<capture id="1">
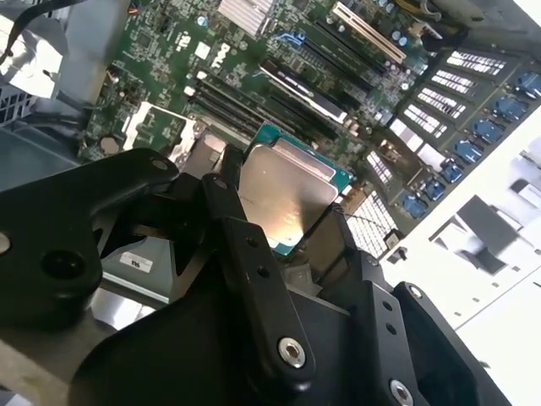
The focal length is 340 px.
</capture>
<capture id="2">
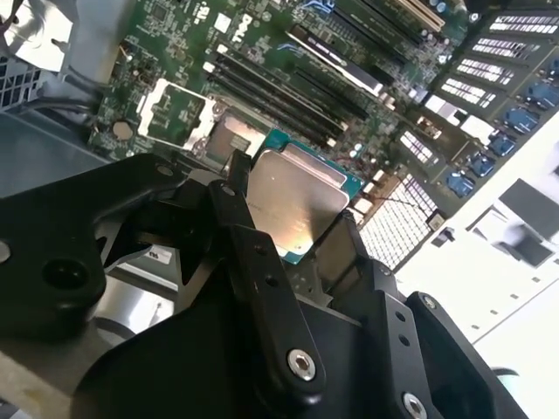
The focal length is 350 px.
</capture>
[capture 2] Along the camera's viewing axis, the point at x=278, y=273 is 0.082 meters out.
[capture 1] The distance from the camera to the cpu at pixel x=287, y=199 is 0.145 meters.
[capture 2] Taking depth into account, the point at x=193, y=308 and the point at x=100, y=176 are 0.043 meters apart.
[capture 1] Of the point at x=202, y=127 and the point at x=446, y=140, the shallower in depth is the point at x=446, y=140.
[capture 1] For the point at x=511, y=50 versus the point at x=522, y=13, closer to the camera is the point at x=522, y=13.
